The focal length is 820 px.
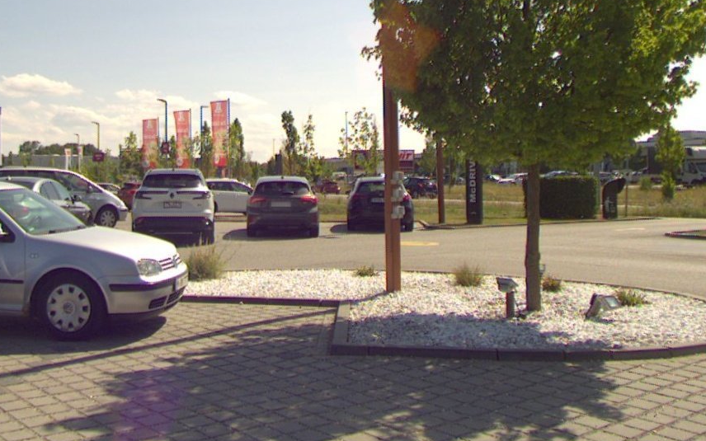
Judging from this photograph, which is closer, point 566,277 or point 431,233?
point 566,277

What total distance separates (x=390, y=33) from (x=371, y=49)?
757 millimetres

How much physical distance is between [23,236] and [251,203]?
12608 millimetres

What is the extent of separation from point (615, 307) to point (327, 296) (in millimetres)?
2928

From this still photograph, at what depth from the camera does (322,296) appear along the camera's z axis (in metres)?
9.40

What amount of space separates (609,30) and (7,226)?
20.1 ft

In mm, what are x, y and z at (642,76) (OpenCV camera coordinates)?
(2263, -1118, 6973)

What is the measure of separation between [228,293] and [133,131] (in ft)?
211

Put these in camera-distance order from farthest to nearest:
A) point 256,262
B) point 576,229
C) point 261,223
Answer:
point 576,229 → point 261,223 → point 256,262

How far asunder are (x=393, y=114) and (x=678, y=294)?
11.9 ft

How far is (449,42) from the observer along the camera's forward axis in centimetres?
792

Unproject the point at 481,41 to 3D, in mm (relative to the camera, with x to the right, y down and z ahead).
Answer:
(1140, -1579, 7718)

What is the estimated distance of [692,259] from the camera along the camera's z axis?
48.7ft

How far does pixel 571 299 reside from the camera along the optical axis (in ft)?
30.4

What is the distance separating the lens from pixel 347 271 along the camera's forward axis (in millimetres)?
11755

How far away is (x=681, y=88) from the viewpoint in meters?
8.47

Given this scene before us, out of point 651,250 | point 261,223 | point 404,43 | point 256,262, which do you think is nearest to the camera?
point 404,43

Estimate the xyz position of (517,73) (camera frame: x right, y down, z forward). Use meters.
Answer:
(1.44, -1.28, 7.64)

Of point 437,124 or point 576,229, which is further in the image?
point 576,229

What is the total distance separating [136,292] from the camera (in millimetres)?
7140

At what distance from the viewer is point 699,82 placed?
339 inches

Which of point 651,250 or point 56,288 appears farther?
point 651,250

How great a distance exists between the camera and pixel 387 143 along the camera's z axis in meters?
9.90
